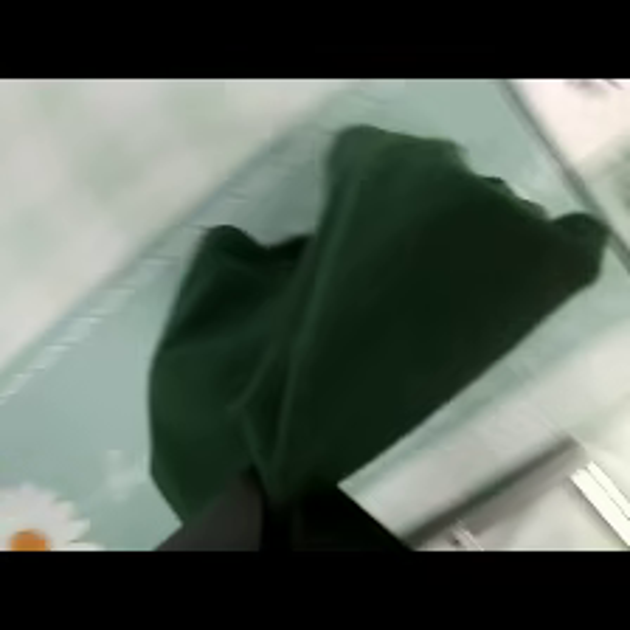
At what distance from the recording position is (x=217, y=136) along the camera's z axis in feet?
1.594

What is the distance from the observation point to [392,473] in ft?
1.668

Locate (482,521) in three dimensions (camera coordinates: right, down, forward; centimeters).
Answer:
(16.3, 13.4, 50.4)

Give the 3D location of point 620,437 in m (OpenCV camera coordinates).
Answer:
(0.254, 0.064, 0.475)

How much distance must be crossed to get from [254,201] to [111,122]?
0.128 meters

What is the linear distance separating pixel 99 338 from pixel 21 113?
0.609 feet

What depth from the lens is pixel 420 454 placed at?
1.646 feet

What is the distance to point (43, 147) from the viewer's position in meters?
0.510

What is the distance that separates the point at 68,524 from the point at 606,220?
491 mm

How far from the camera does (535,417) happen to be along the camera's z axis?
483 mm

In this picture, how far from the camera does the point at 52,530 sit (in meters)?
0.570

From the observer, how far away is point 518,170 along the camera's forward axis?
45.1 centimetres

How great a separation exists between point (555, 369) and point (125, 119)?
0.375 meters

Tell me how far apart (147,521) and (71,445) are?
92 millimetres

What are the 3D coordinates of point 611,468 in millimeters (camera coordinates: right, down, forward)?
(251, 88, 481)

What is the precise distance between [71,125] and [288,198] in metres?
0.180

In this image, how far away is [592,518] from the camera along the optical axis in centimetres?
49.0

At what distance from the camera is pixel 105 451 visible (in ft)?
1.796
